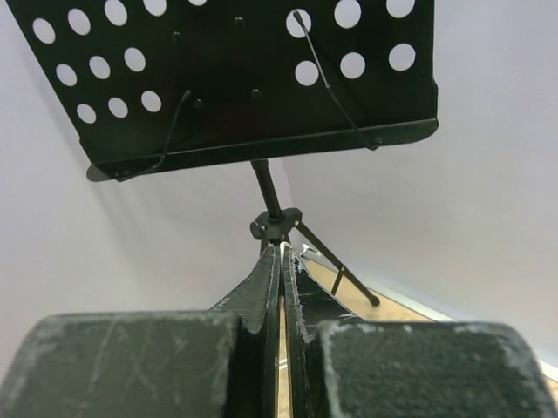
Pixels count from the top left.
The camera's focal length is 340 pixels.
Comparing how far point [367, 157] and point [416, 14] are from the camera, the farther is point [367, 157].
Of the pair point [418, 209] and point [301, 304], the one farther out is point [418, 209].
Point [301, 304] and point [87, 75] sit about 0.392 metres from each other.
Point [367, 157] and point [416, 14] sit about 0.328 metres from each other.
Of the pair point [51, 122] and point [87, 75], the one farther out is point [51, 122].
